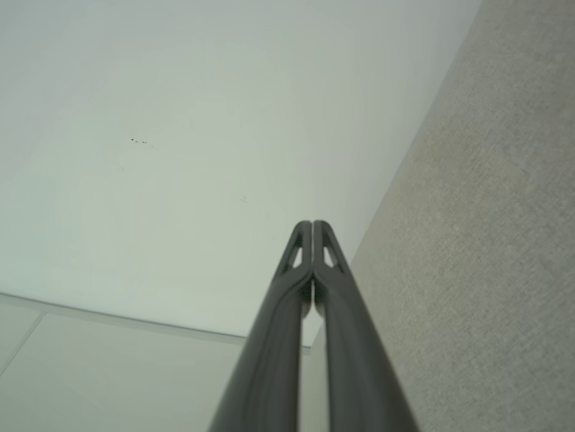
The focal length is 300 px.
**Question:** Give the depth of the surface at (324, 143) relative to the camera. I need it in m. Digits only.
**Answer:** 0.627

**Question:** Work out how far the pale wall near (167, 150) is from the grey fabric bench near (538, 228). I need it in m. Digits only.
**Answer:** 0.691

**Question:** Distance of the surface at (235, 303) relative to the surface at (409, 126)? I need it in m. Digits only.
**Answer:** 0.767

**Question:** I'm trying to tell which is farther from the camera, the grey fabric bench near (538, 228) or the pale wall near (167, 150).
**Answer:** pale wall

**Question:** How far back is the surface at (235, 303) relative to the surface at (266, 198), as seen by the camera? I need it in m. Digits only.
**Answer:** 0.273

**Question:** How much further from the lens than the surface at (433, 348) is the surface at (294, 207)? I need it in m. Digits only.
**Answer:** 0.506

